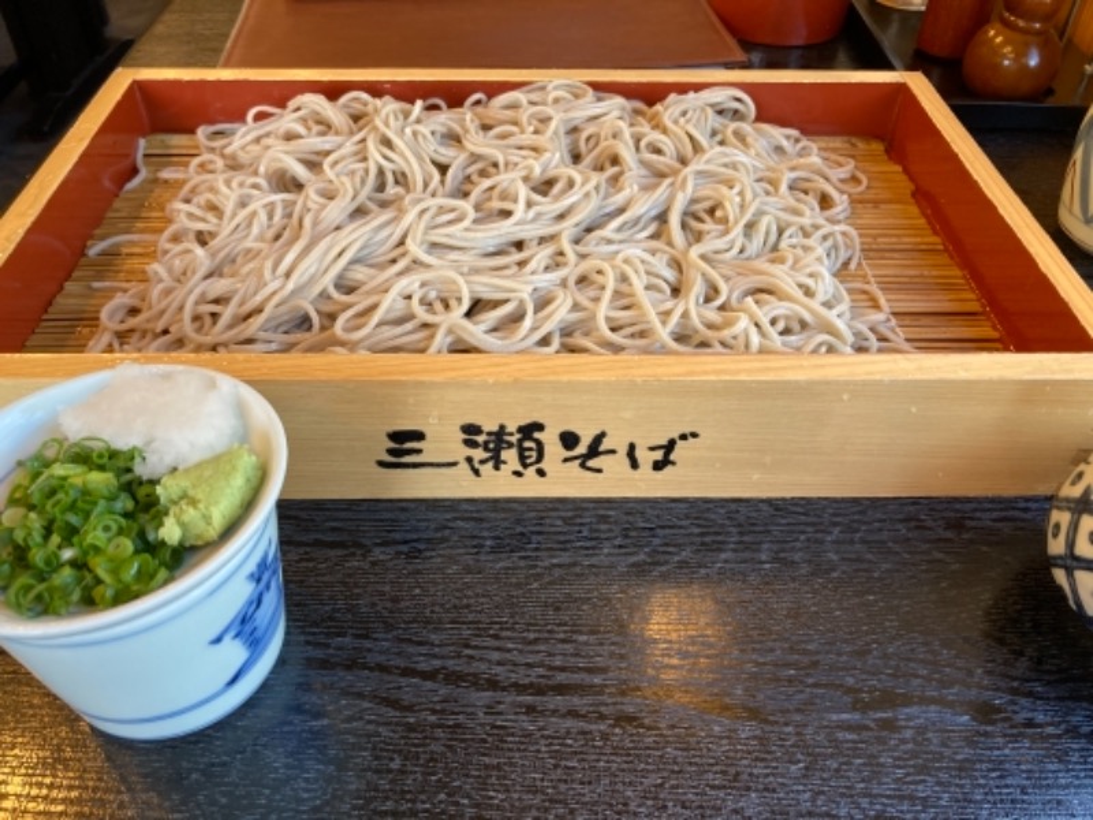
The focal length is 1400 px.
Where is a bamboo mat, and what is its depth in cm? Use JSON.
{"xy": [877, 223], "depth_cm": 44.8}
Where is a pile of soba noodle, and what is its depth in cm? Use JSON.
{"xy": [506, 234], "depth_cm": 42.1}
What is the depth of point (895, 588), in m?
0.347
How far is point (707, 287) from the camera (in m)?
0.409
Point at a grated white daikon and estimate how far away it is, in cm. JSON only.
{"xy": [160, 416], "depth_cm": 30.8}
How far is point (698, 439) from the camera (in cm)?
35.1
